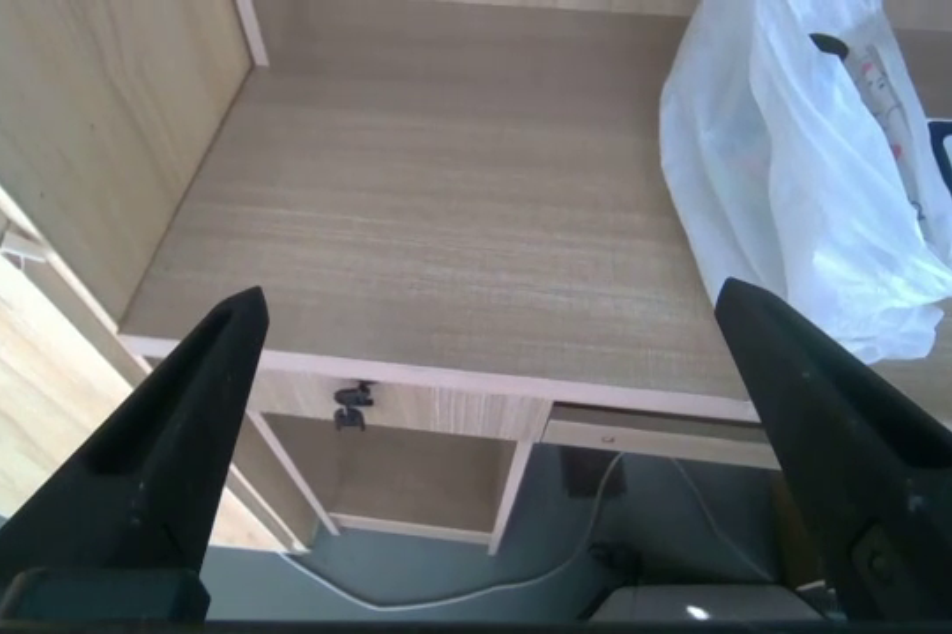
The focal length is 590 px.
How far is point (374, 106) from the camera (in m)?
0.545
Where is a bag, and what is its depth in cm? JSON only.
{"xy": [804, 159], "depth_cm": 32.5}
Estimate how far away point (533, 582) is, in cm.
96.9
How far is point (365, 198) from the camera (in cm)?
47.8
